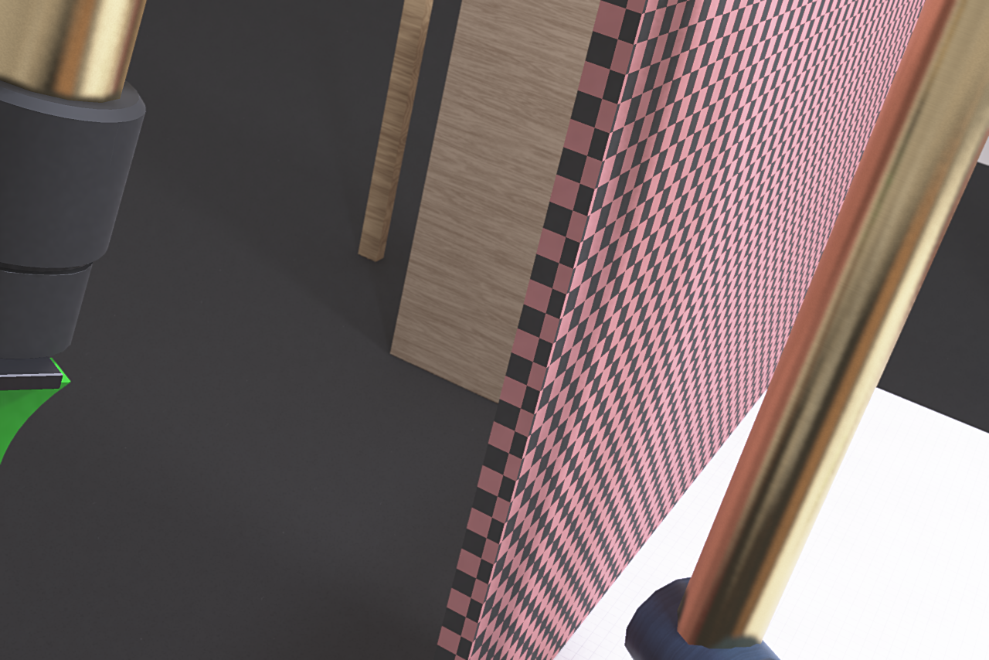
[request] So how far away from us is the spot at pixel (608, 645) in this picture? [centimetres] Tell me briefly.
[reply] Somewhere near 94.4 cm.
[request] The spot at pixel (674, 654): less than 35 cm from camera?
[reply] No
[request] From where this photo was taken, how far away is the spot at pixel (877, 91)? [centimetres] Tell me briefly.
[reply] Somewhere near 124.6 cm.
